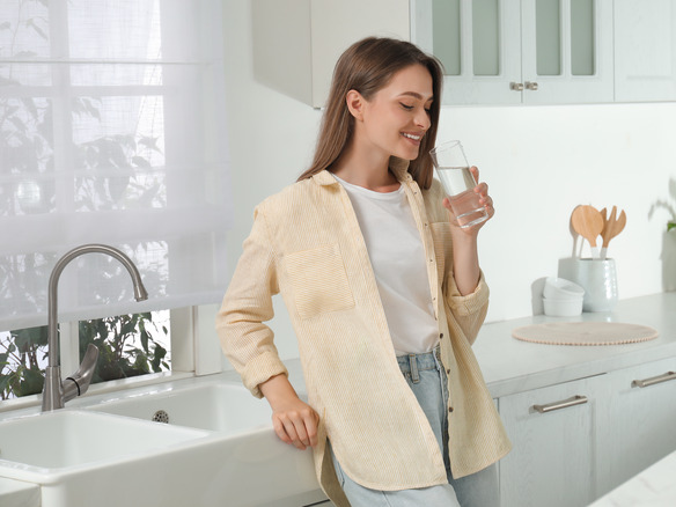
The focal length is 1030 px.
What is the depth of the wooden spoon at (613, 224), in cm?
346.1
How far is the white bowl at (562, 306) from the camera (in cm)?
329.5
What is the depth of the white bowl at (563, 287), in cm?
332.8
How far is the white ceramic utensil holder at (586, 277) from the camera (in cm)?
337.5
